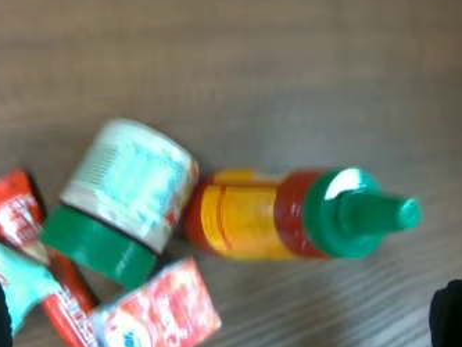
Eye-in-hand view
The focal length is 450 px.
> Is the green lid seen at (89, 242) on the left or right of the gripper as seen in the photo?
left
> left or right to line up w/ the bottle seen at (314, 214)?
right
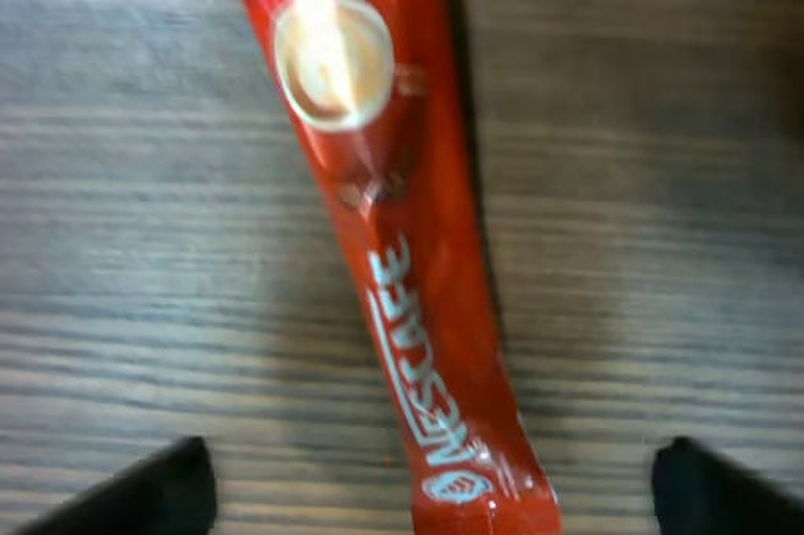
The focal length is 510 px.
> Is the red sachet seen at (357, 52) on the left or right of the gripper as seen in the photo?
left
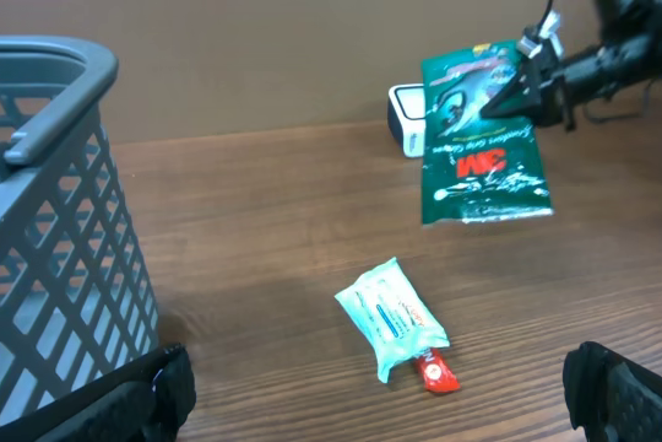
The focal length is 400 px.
> Is the dark green pouch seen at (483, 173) on the left or right of the gripper as seen in the photo?
right
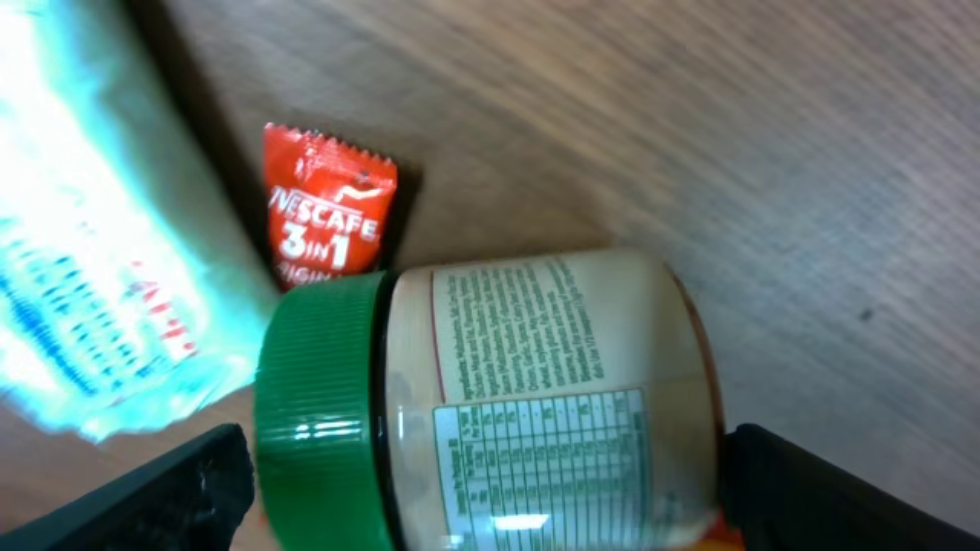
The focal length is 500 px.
> Is the green lid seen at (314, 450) on the left or right of the gripper as seen in the photo?
left
